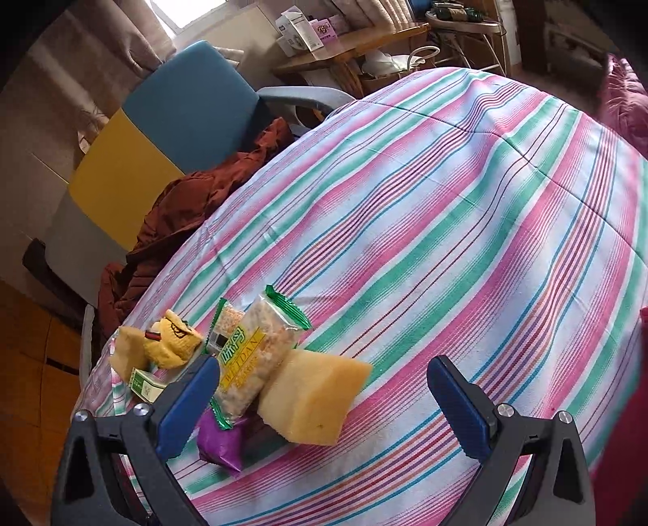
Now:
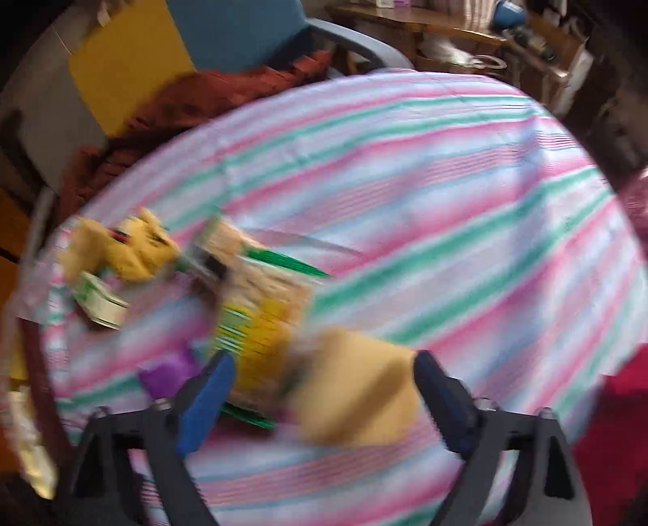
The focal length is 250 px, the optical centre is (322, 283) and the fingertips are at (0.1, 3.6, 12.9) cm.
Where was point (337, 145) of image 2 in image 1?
[300, 208]
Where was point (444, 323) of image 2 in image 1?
[428, 333]
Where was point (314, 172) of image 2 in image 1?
[285, 240]
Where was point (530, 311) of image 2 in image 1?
[522, 283]
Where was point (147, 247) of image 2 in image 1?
[174, 339]
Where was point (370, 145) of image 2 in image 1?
[325, 196]
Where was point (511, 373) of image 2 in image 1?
[517, 360]
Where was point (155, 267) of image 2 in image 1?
[185, 354]
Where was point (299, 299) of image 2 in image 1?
[281, 335]
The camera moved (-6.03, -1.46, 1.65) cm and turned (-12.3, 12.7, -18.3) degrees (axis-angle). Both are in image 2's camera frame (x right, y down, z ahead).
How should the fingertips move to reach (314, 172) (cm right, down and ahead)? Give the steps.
Match in image 1: (285, 240)
Lens distortion: small
Corrected for the turn = (285, 240) rotated by (12.3, -12.7, 18.3) degrees = (249, 158)
Disparity in x = 249 - 314 = -65 px
Pixels from centre = 249 - 322 = -73 px
Depth = (focal length · move right - pixels from centre · move ahead) / disparity = (250 · (-6.03) - (-73) · 1.65) / (-65) = (-1507.5 - (-120.45)) / (-65) = -1387.05 / (-65) = 21.3 cm
Right of the camera ≈ -0.7 cm
Down from the camera ≈ -10.2 cm
From the fingertips = (right, down, depth) - fingertips = (-0.7, -10.2, 21.3) - (0.1, 3.6, 12.9) = (-0.8, -13.8, 8.4) cm
Between the fingers? no
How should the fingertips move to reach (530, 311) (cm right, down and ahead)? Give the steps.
Match in image 1: (522, 283)
Lens distortion: too large to triangulate
Estimated depth ≈ 14.5 cm
Right of the camera ≈ 16.4 cm
Down from the camera ≈ 2.2 cm
From the fingertips = (right, down, depth) - fingertips = (16.4, 2.2, 14.5) - (0.1, 3.6, 12.9) = (16.3, -1.4, 1.6) cm
Between the fingers? no
